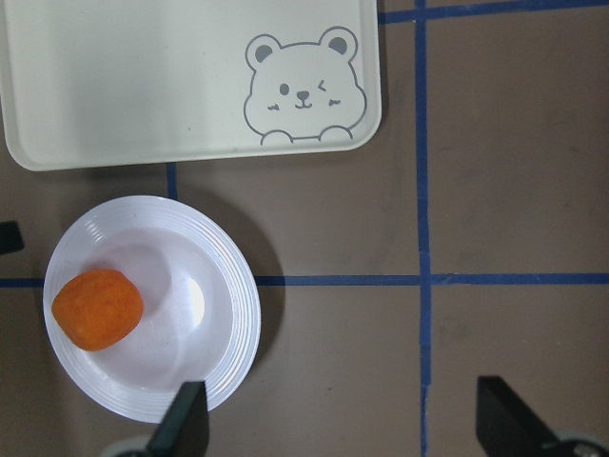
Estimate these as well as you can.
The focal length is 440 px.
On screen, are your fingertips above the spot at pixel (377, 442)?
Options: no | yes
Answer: yes
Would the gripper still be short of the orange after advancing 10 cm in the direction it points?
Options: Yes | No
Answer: Yes
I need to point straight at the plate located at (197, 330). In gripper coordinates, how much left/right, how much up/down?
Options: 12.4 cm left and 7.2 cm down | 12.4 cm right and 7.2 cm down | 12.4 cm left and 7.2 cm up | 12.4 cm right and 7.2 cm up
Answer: 12.4 cm left and 7.2 cm down
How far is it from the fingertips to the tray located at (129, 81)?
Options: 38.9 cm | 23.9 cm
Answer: 38.9 cm
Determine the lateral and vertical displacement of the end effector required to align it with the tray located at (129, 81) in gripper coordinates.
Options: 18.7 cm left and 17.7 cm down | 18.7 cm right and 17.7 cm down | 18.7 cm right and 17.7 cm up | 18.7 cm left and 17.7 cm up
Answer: 18.7 cm left and 17.7 cm up
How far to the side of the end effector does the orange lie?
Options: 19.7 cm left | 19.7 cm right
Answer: 19.7 cm left
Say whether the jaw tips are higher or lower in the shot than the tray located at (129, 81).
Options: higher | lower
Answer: lower
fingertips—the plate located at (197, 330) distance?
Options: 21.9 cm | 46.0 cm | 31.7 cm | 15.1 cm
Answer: 31.7 cm
